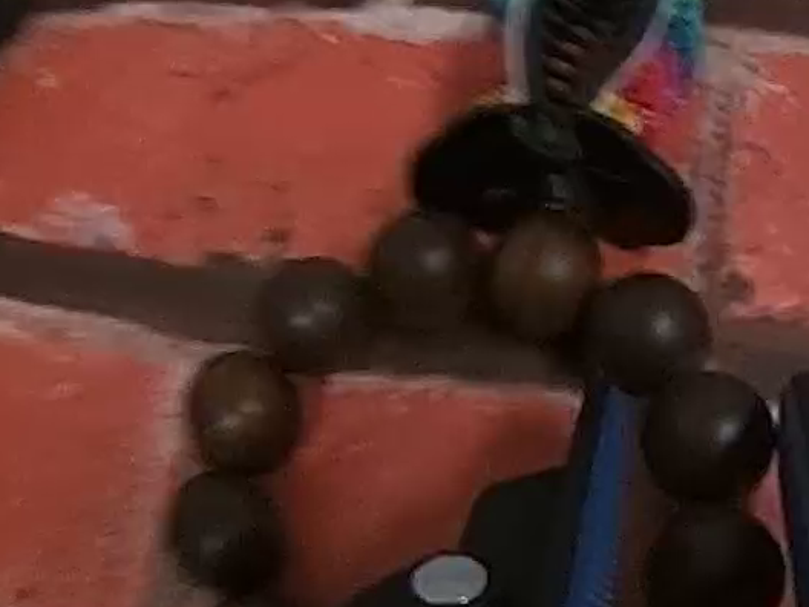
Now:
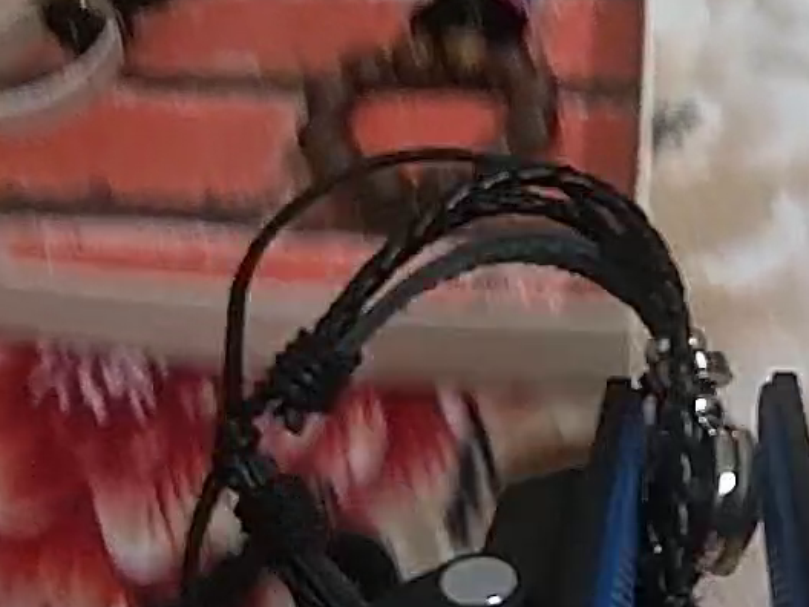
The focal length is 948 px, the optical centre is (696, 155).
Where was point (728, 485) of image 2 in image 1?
moved
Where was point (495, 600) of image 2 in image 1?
on the gripper
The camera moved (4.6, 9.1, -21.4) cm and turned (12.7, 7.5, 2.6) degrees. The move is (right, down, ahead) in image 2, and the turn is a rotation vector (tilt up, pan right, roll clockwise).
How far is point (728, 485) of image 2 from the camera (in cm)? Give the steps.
In image 1: it moved, so can't triangulate
Estimated depth ≈ 11.5 cm
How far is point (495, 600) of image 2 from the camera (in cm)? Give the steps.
In image 1: it moves with the camera, so can't triangulate
Estimated depth ≈ 7.2 cm
